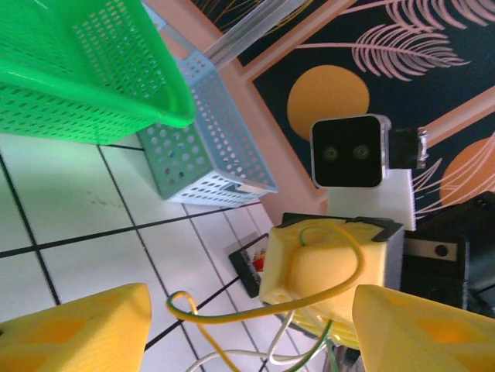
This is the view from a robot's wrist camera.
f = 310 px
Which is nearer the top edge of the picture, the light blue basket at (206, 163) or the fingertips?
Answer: The light blue basket at (206, 163)
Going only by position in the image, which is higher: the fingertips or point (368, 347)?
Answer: The fingertips
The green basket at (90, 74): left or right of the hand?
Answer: Left
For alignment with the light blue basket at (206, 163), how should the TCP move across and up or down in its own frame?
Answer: 4.6 centimeters left, 5.3 centimeters down
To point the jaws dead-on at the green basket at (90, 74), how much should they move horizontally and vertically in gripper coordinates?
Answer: 18.6 centimeters left, 3.3 centimeters up
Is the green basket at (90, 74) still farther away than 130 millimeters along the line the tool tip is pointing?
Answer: Yep
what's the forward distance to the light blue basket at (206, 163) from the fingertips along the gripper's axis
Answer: 24.4 centimeters
